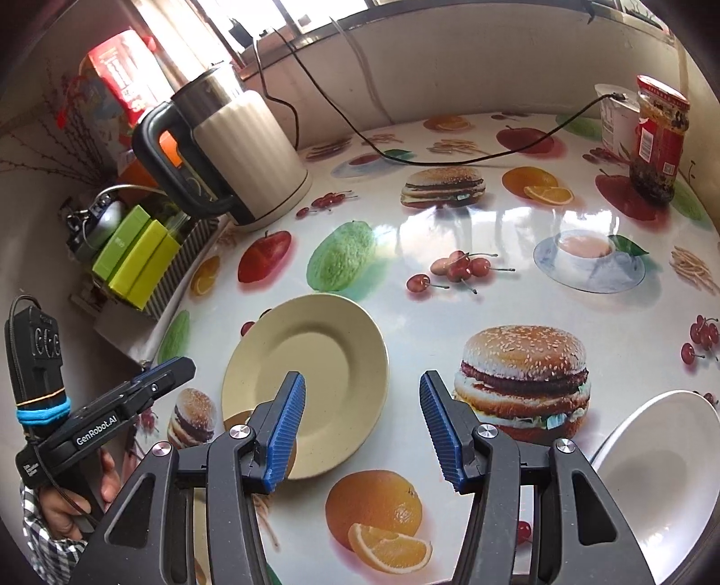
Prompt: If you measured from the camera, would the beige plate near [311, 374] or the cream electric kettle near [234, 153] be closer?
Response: beige plate

